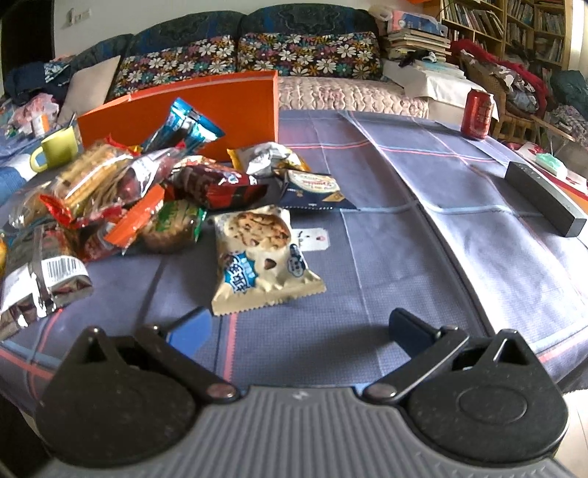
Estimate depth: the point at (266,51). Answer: From the lens, the point at (266,51) is about 1.153 m away.
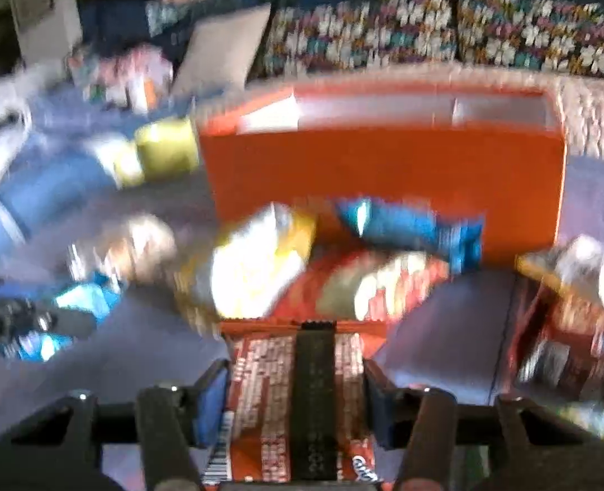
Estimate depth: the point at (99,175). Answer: From the lens, the point at (99,175) is about 0.972 m away.
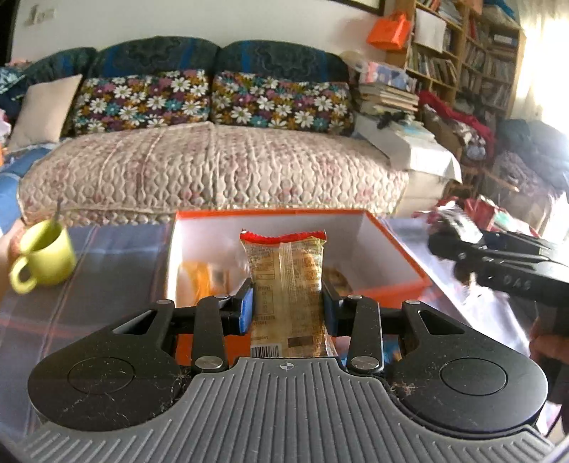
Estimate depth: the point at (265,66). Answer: From the lens, the point at (265,66) is about 1.260 m away.
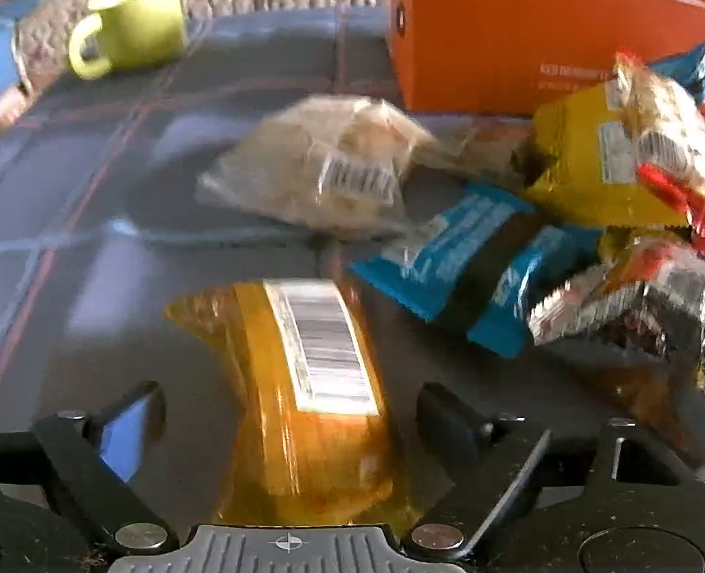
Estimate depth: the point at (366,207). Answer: From the lens, the point at (366,207) is about 0.214 m away.
